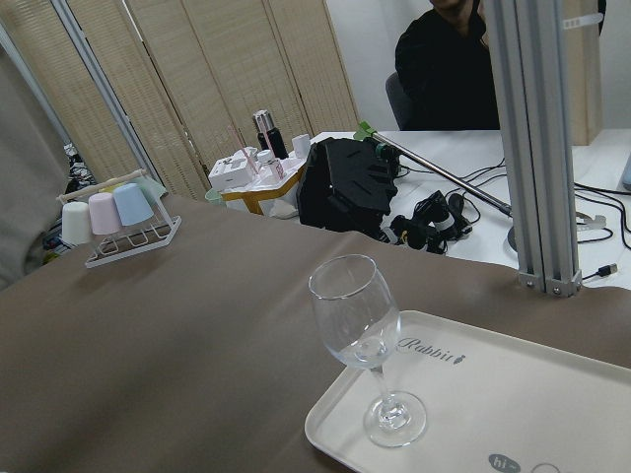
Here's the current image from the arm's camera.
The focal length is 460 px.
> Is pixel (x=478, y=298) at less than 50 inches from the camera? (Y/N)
Y
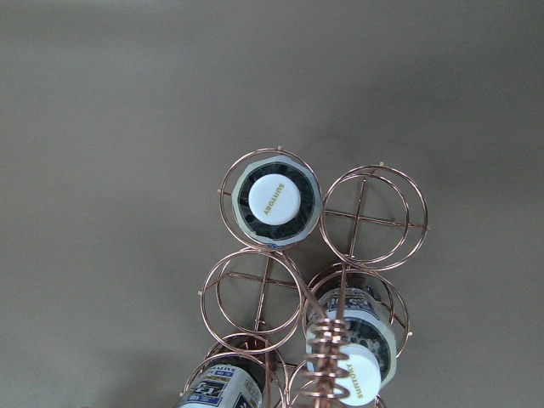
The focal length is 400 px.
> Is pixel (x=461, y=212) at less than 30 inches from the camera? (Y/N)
Y
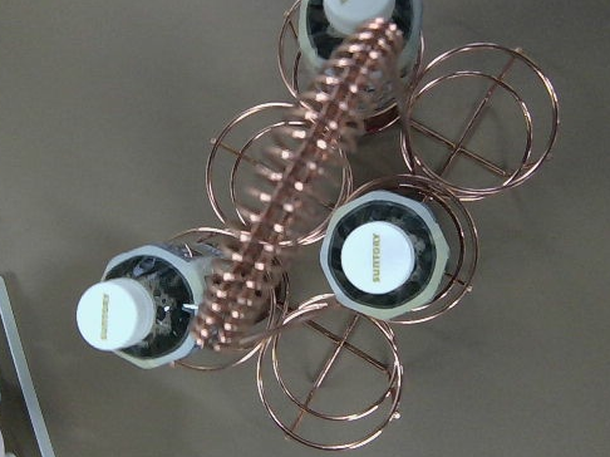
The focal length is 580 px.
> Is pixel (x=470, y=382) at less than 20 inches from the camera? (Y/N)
Y
